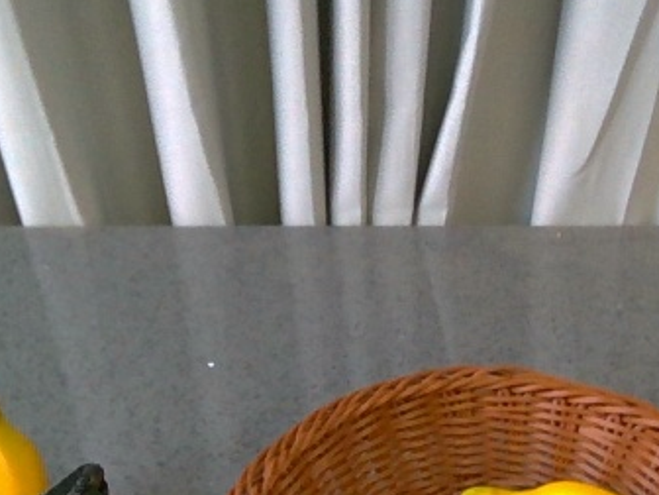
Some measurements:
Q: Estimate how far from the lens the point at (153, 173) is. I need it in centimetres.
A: ~72.0 cm.
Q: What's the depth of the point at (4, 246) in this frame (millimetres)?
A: ~682 mm.
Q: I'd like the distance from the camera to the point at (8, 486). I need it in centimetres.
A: ~34.8 cm.
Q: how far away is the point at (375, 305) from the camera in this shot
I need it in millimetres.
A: ~574 mm.
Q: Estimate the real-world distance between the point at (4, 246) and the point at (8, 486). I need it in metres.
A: ~0.375 m.
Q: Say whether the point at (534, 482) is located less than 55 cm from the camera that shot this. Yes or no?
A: Yes.
